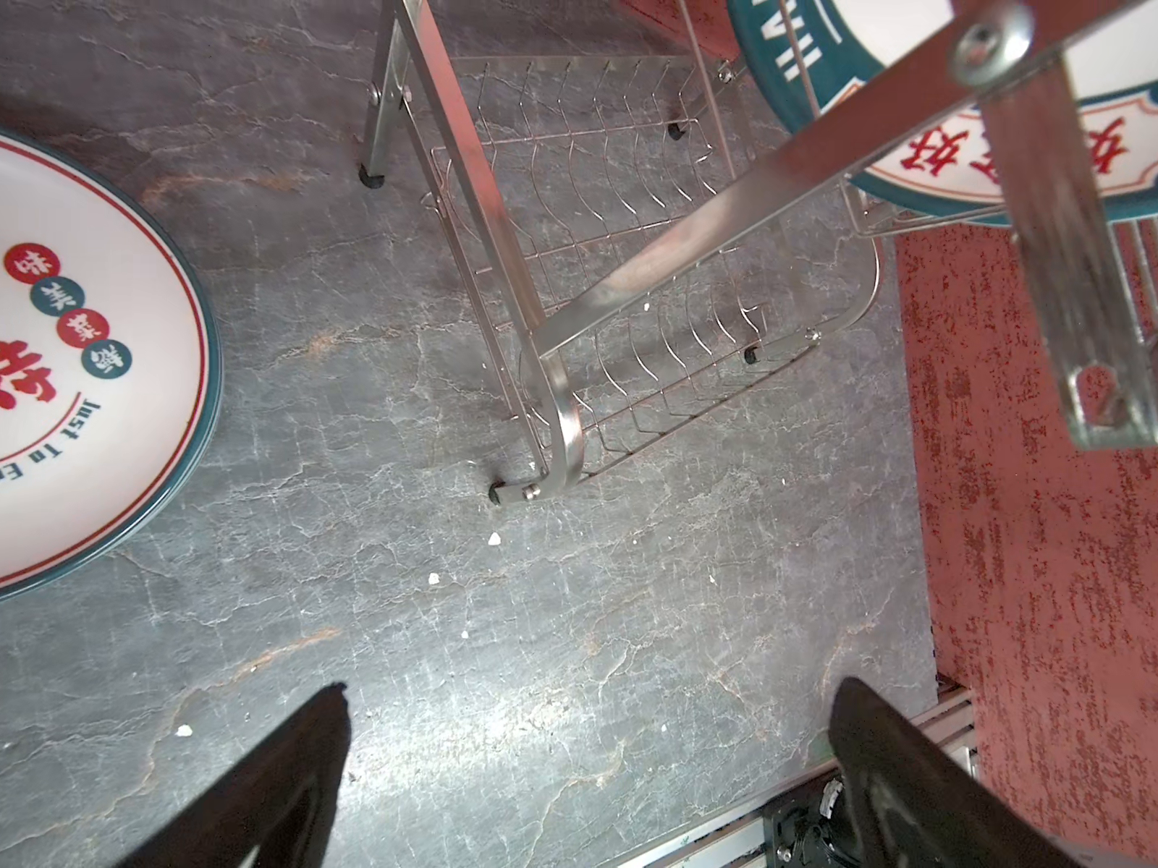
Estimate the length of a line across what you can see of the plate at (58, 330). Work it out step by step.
Physical size ≈ 17.9 cm
Edge pixels: (61, 156), (61, 574)
Size in pixels = 574 - 156 = 418 px
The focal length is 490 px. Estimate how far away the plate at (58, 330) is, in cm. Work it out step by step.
Distance = focal length * physical size / size in pixels = 490 * 17.9 / 418 = 21.0 cm
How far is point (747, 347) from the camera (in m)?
0.52
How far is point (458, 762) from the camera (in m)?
0.33
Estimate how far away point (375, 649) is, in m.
0.31
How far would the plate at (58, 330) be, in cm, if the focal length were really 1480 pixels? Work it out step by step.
Distance = focal length * physical size / size in pixels = 1480 * 17.9 / 418 = 63.4 cm
